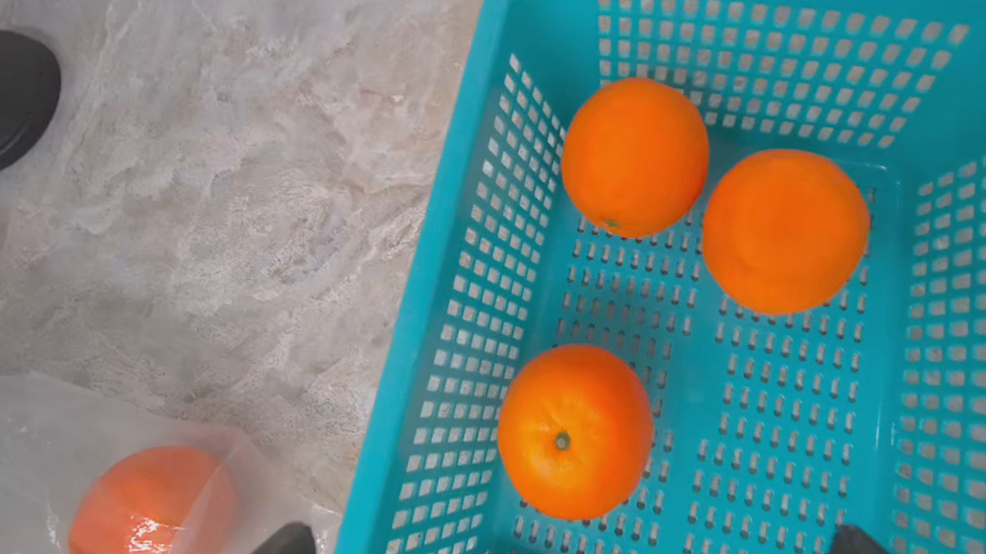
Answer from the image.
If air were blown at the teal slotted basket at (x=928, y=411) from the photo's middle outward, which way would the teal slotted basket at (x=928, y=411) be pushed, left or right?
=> right
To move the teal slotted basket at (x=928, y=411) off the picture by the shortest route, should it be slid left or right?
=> right
